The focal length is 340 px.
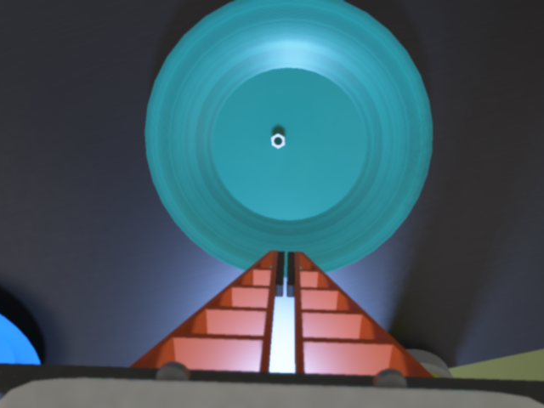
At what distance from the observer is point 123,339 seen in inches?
13.40

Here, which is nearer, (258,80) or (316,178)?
(258,80)

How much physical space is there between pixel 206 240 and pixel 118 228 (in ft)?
0.269

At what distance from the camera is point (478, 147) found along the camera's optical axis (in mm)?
262

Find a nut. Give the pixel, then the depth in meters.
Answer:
(280, 144), 0.261 meters

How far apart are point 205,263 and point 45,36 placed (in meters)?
0.207

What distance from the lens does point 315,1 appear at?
0.713 feet

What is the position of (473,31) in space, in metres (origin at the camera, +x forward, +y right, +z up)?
(0.236, 0.143, 0.122)

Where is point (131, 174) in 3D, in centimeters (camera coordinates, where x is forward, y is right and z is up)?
(28.5, -11.3, 2.4)

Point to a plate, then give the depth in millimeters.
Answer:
(322, 115), 257 millimeters

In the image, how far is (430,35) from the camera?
0.239 metres

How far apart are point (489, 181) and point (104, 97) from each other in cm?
30.9

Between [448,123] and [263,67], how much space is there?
0.146 meters

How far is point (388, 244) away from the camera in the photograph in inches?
11.56

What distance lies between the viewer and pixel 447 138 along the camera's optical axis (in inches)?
10.29

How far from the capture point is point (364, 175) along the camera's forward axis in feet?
0.883

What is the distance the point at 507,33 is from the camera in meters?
0.235
